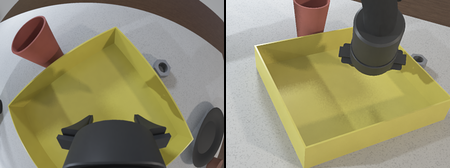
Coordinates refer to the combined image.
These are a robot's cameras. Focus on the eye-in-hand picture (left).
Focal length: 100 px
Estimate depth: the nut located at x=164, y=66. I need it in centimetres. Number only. 18
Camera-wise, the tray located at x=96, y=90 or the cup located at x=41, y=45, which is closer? cup
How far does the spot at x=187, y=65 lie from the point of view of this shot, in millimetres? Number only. 187
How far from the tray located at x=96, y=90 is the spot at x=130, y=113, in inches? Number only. 3
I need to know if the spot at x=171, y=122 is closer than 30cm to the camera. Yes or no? yes
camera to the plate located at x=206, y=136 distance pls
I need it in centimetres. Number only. 15
